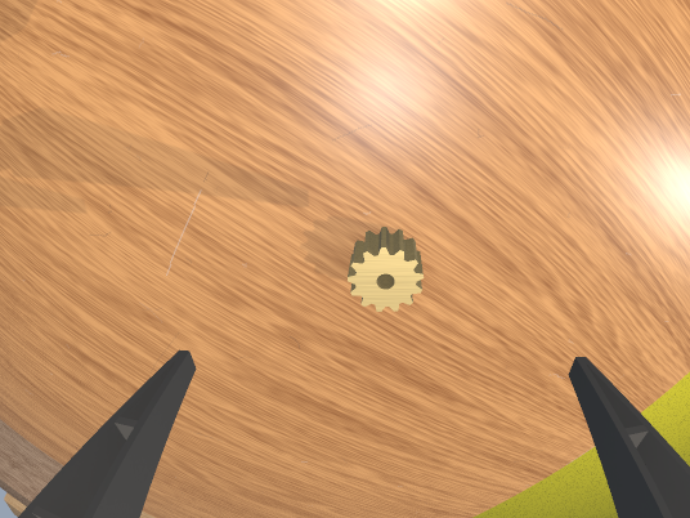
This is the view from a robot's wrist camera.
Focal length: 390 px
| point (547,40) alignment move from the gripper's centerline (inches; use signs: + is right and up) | [+2, +3] |
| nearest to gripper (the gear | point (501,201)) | gear |
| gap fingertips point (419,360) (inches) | 4 |
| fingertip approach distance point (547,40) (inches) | 3 |
